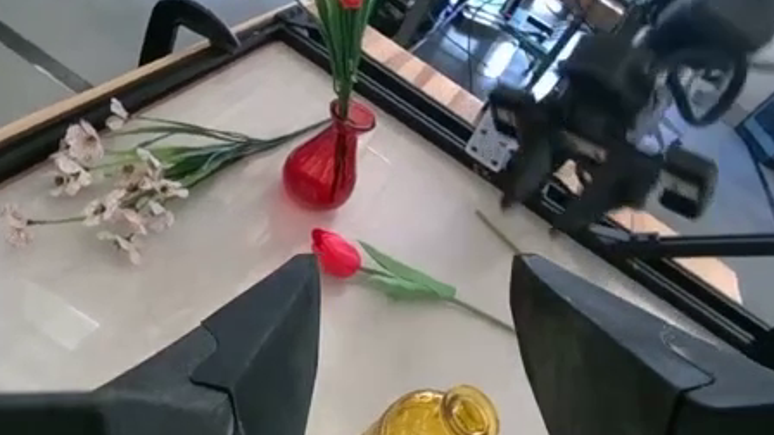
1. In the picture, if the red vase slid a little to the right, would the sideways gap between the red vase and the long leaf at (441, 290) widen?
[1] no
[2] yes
1
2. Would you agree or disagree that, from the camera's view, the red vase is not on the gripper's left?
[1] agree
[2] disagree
2
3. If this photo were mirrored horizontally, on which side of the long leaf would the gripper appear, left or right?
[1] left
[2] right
2
